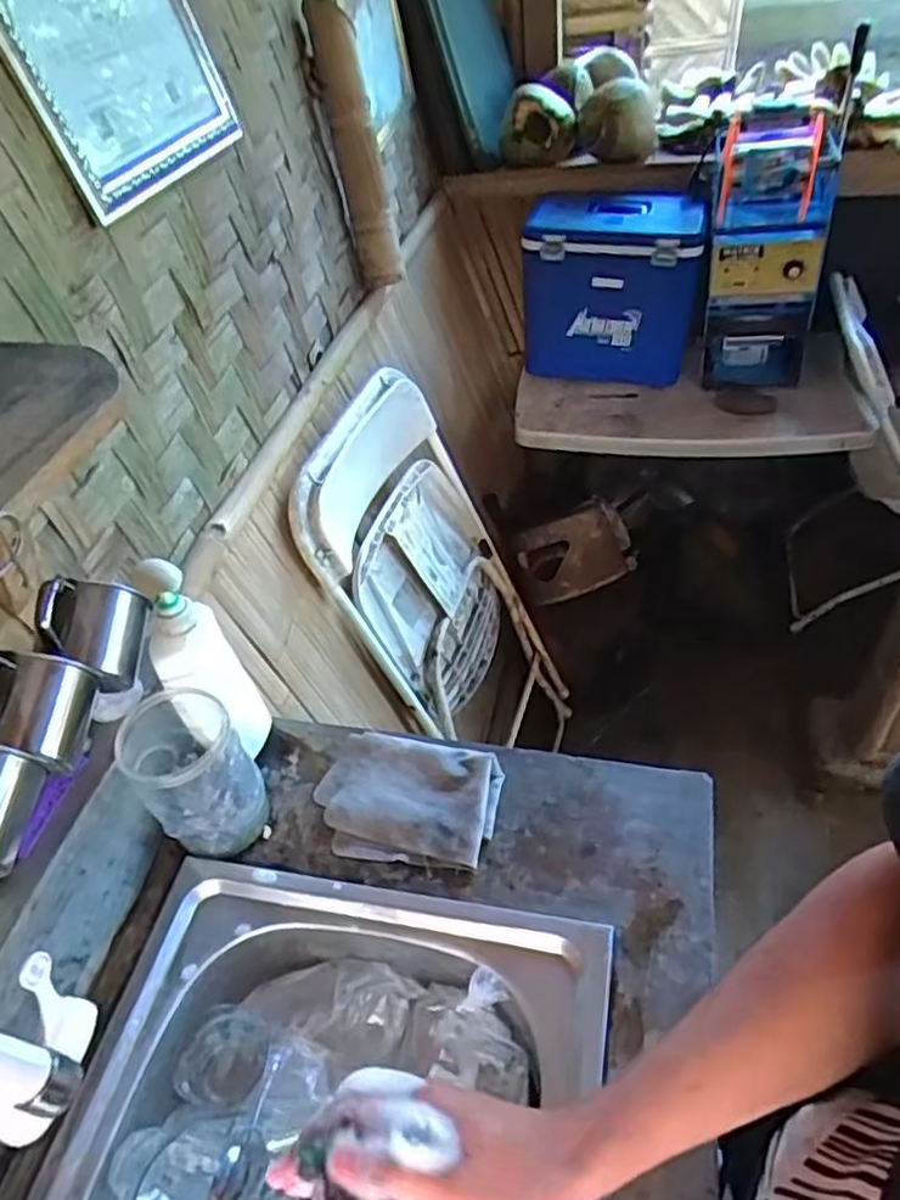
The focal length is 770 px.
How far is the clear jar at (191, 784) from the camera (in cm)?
72.2
